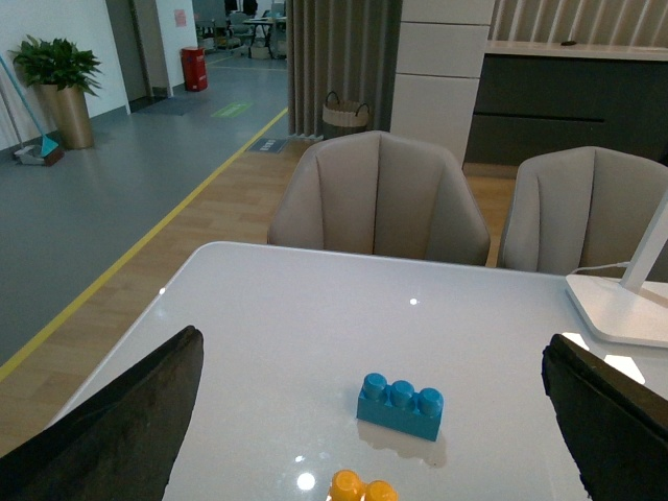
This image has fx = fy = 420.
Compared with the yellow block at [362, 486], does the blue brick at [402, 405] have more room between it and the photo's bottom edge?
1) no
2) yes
2) yes
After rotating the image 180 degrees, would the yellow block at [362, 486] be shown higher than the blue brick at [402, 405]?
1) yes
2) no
1) yes
